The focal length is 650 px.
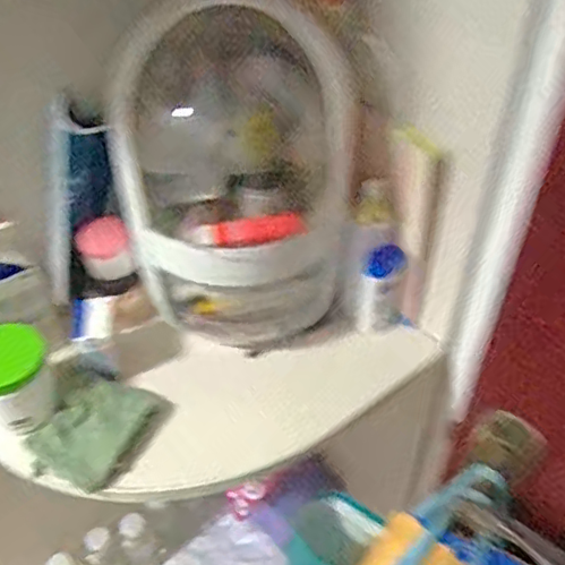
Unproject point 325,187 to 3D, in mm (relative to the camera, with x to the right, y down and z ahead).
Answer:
(47, -103, 706)

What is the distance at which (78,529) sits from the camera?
3.598 feet

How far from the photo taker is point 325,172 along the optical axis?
0.703 m

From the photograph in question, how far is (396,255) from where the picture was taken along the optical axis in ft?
2.450

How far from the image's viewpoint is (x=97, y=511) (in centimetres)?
110.0

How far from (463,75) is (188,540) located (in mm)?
967

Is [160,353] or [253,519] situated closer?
[160,353]

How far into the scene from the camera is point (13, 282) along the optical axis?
72.0cm

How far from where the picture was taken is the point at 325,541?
0.677 meters

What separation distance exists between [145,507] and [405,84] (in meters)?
0.855

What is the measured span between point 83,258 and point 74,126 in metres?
0.159

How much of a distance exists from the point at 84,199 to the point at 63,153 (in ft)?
0.179

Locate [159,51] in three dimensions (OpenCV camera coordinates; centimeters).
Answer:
(-11.5, -21.6, 60.9)

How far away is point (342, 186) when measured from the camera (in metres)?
0.706

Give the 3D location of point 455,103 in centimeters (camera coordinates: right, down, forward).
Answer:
(17.8, -18.4, 67.1)

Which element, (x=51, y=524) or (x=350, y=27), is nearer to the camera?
(x=350, y=27)

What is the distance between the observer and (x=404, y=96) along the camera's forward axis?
68.1 cm

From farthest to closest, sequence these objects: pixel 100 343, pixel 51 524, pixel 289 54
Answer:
pixel 51 524, pixel 100 343, pixel 289 54

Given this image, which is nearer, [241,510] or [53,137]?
[53,137]

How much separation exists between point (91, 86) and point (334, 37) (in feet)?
0.827

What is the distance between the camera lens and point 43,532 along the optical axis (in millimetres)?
1078

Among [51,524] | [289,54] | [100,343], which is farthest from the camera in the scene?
[51,524]

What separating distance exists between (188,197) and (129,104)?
112 millimetres
